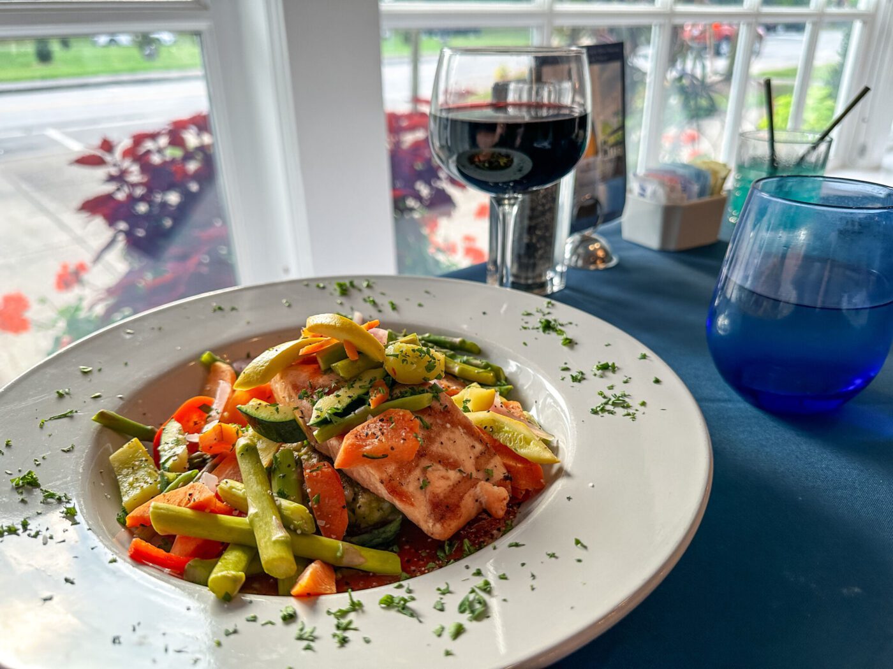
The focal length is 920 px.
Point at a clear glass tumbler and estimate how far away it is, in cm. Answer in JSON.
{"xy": [765, 167], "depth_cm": 70.6}
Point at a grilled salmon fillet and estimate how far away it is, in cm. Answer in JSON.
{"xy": [433, 461], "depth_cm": 40.9}
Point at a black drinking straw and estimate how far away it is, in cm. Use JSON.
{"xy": [770, 124], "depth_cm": 67.0}
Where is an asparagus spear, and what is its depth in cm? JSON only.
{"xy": [245, 538], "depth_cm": 38.9}
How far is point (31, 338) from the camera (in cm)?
87.1
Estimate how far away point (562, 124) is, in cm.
52.8
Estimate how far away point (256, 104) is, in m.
0.88
